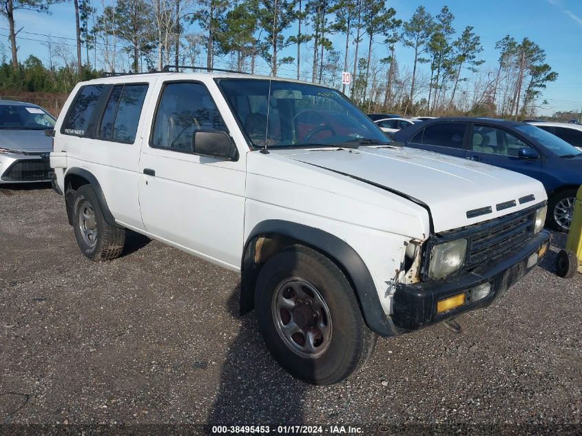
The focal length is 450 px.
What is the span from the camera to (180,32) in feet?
104

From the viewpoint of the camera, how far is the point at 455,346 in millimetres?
3457

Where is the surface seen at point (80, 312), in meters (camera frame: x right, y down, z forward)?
(-1.79, 0.80, 3.82)

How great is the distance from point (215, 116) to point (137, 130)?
1053mm

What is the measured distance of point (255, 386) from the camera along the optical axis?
2891 millimetres

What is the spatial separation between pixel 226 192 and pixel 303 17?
34.1 m

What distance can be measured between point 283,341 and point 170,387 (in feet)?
2.53

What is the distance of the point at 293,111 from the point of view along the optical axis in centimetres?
372

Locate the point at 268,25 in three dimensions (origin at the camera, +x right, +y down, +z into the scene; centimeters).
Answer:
(-156, -1364, 3197)

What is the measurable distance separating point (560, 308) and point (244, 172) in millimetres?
3278

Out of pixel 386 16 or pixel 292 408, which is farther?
pixel 386 16

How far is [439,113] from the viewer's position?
37531 millimetres

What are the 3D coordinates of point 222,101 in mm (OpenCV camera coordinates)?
(-503, -859, 3322)

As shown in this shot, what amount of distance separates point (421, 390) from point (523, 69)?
4359 centimetres

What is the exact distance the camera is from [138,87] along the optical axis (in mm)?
4227

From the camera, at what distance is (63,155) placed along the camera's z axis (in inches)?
198

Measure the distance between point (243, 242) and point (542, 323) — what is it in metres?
2.71

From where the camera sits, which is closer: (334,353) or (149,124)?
(334,353)

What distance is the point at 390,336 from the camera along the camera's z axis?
2506mm

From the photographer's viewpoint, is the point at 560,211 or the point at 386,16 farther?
the point at 386,16

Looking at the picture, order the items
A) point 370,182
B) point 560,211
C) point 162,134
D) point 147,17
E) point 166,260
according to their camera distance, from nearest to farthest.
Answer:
point 370,182
point 162,134
point 166,260
point 560,211
point 147,17

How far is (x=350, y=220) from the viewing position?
2.55 metres

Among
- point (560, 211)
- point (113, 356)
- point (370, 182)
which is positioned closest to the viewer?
point (370, 182)
